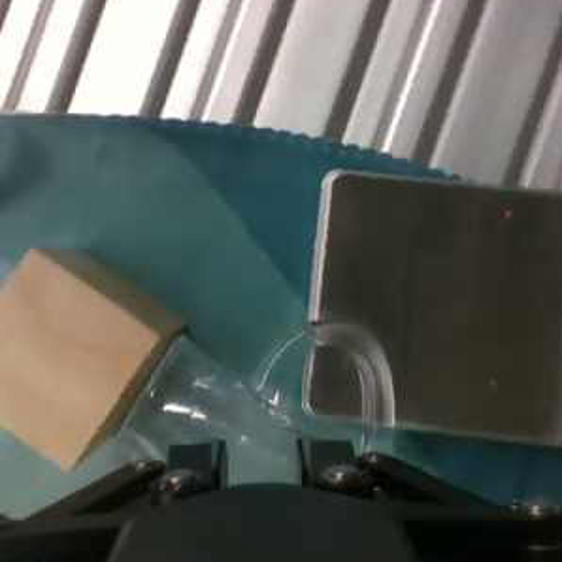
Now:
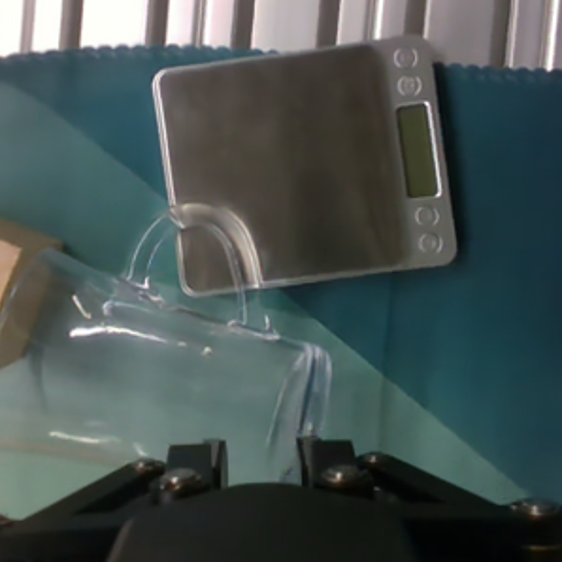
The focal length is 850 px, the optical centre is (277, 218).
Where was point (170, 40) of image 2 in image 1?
[348, 139]
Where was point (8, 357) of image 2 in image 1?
[101, 441]
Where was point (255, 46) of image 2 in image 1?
[437, 164]
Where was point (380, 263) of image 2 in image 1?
[522, 431]
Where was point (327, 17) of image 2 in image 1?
[520, 154]
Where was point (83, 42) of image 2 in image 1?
[258, 120]
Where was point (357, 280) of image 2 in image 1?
[491, 441]
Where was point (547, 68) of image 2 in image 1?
out of view
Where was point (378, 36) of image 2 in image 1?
out of view
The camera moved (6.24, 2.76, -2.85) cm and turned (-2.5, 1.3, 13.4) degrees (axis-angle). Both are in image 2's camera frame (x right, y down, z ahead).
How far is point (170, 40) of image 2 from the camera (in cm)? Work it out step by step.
Same point in image 1: (348, 139)
Lens distortion: small
Corrected for the turn = (348, 139) rotated by (2.5, -1.3, -13.4) degrees = (304, 90)
Parallax in x = 304 - 170 = 134 px
Pixels from centre = 304 - 277 = 27 px
Depth = (focal length * move right - pixels from centre * move ahead) / parallax = (850 * 6.24 - 27 * (-2.85)) / 134 = (5304 - (-76.95)) / 134 = 5380.95 / 134 = 40.2 cm
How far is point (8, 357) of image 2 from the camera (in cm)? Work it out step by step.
Same point in image 1: (101, 441)
Lens distortion: small
Corrected for the turn = (101, 441) rotated by (2.5, -1.3, -13.4) degrees = (135, 439)
Parallax in x = 135 - 8 = 127 px
Pixels from centre = 135 - 277 = -142 px
Depth = (focal length * move right - pixels from centre * move ahead) / parallax = (850 * 6.24 - (-142) * (-2.85)) / 127 = (5304 - 404.7) / 127 = 4899.3 / 127 = 38.6 cm
